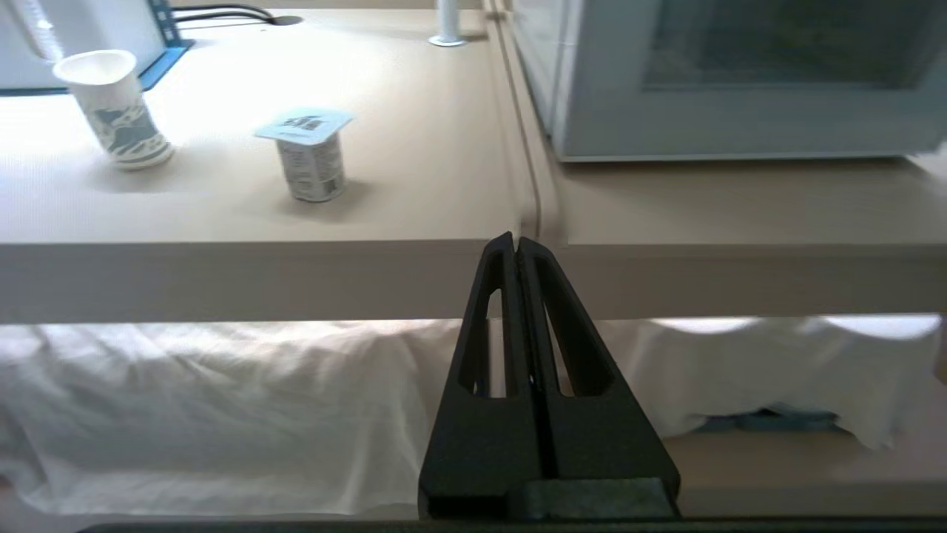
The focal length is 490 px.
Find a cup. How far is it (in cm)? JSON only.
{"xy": [115, 107], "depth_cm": 40.5}
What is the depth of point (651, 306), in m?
0.439
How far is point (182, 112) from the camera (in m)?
0.545
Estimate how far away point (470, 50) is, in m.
0.712
